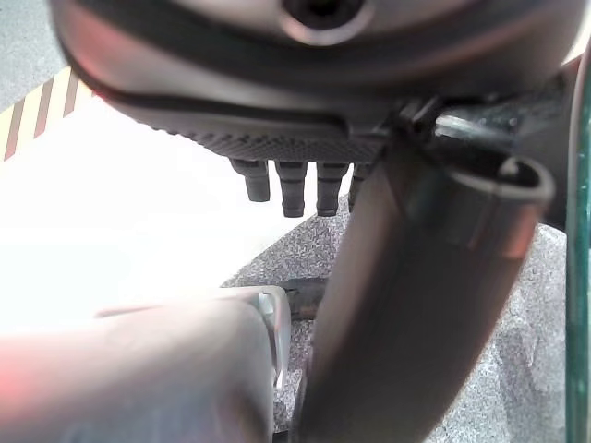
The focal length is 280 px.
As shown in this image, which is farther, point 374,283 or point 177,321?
point 177,321

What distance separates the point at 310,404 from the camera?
0.294 ft

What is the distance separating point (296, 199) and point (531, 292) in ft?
1.893

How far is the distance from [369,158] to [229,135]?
38 mm

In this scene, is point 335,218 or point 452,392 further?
point 335,218

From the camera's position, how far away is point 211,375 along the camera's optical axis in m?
0.098

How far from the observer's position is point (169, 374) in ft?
0.277

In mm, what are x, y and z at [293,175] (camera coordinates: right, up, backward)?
(-9, 32, -158)

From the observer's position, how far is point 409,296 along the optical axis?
0.061 m

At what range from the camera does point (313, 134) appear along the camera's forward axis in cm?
6.7

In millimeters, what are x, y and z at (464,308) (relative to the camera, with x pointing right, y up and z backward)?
(34, -17, -61)

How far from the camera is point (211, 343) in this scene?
11.4cm

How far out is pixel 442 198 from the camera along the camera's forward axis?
0.054 meters

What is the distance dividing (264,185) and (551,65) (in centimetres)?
14.9

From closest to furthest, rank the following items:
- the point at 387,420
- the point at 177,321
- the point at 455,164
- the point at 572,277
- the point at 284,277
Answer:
the point at 455,164
the point at 387,420
the point at 177,321
the point at 572,277
the point at 284,277

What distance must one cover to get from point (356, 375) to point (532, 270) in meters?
0.633

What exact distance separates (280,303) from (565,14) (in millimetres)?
214

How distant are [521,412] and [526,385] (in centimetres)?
4.8

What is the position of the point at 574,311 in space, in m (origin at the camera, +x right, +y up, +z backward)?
(0.166, -0.050, -0.174)

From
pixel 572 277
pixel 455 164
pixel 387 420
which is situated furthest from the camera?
pixel 572 277

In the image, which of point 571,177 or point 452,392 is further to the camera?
point 571,177

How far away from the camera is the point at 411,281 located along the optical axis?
0.197 ft

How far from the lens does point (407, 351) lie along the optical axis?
0.219 feet
